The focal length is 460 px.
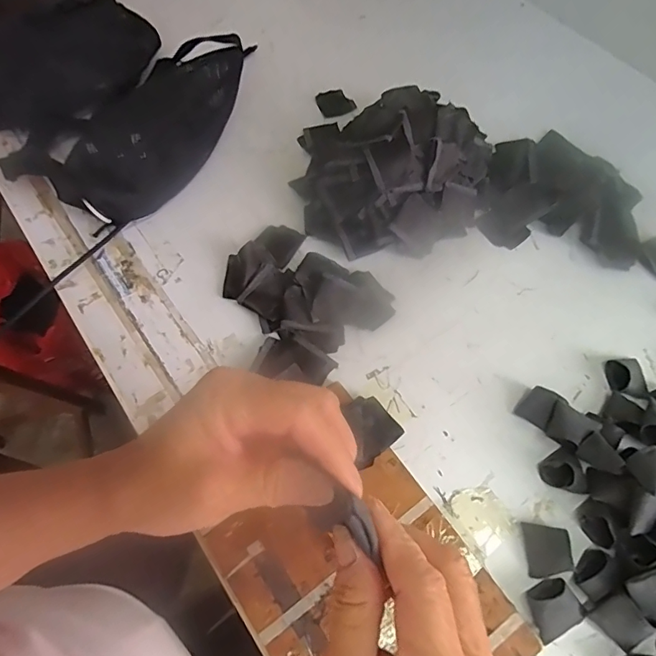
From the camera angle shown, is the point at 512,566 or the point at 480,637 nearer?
the point at 480,637

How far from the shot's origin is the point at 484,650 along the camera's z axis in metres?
0.165

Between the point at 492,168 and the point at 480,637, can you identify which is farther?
the point at 492,168

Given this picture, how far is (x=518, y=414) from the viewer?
460mm

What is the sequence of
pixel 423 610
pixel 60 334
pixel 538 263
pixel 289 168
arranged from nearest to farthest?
pixel 423 610 < pixel 538 263 < pixel 289 168 < pixel 60 334

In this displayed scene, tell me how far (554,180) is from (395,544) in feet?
1.699

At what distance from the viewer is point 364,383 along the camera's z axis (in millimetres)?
471

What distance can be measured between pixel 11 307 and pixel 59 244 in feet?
2.816

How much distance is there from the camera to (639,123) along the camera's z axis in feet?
2.837

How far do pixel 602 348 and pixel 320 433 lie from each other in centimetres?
42.9

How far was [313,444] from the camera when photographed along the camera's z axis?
185 mm

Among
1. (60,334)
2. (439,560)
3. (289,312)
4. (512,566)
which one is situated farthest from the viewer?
(60,334)

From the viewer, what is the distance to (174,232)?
0.559 m

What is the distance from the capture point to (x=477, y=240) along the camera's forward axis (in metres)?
0.556

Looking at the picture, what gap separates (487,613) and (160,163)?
1.794 feet

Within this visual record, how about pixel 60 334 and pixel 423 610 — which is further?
pixel 60 334

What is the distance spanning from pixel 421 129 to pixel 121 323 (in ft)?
1.280

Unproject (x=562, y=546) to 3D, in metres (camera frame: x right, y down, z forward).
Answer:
(0.199, 0.185, 0.390)

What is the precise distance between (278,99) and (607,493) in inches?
24.05

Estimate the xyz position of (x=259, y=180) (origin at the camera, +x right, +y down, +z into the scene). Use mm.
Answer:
(-88, -190, 592)

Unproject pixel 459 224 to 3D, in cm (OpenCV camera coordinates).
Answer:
(15.9, -12.5, 55.9)

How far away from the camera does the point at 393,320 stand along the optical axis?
1.649ft

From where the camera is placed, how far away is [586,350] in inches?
19.47
